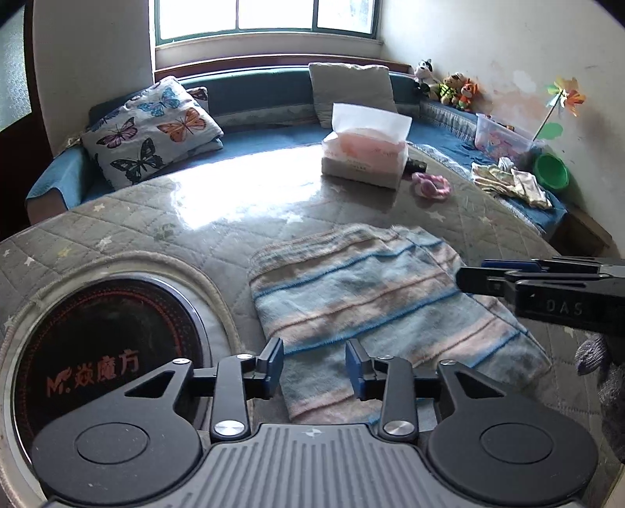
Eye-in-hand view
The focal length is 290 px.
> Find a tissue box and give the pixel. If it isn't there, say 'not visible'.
(365, 154)
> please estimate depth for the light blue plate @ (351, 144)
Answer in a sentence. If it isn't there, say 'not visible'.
not visible
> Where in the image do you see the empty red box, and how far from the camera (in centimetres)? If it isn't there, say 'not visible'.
not visible
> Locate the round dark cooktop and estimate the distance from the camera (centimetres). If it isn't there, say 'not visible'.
(102, 348), 20.3 centimetres
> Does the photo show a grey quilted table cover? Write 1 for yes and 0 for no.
1
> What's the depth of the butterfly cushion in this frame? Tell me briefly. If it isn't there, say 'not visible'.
Looks like 107.3 centimetres.
